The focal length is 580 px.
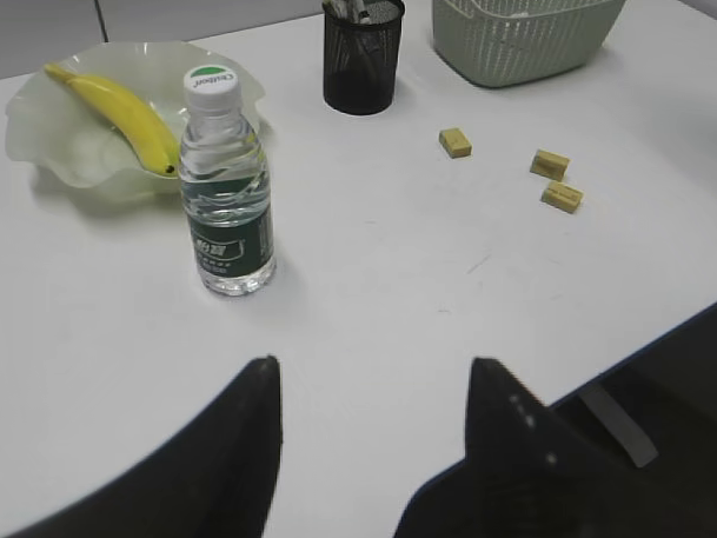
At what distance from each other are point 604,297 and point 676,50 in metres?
0.48

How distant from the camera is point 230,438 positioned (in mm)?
87

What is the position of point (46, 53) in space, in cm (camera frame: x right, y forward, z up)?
(-33.5, 61.9, 23.2)

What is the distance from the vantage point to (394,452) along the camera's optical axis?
1.207 ft

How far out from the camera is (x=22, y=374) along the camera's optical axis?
0.39 metres

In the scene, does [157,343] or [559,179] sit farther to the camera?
[559,179]

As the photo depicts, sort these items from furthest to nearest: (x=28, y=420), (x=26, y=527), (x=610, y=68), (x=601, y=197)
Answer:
(x=610, y=68) → (x=601, y=197) → (x=28, y=420) → (x=26, y=527)

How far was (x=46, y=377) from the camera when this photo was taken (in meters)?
0.39

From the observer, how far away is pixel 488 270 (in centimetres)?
47.3

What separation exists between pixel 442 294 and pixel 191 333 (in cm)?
18.9

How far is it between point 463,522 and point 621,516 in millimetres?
303

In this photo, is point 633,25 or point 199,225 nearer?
point 199,225

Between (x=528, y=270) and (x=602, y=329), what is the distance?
2.82 inches

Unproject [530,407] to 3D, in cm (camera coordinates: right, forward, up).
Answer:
(2.8, 9.6, -2.3)

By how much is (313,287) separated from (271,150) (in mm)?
178

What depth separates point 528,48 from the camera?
24.33 inches

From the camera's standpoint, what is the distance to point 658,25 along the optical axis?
0.80 m

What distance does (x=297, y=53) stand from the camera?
0.68m

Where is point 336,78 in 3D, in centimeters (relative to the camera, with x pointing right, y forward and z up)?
(-2.3, 59.5, 19.9)

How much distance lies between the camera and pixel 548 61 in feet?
2.12

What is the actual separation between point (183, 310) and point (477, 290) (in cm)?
22.5

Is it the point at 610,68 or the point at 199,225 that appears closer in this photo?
the point at 199,225

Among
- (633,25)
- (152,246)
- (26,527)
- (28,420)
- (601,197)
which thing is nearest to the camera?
(26,527)
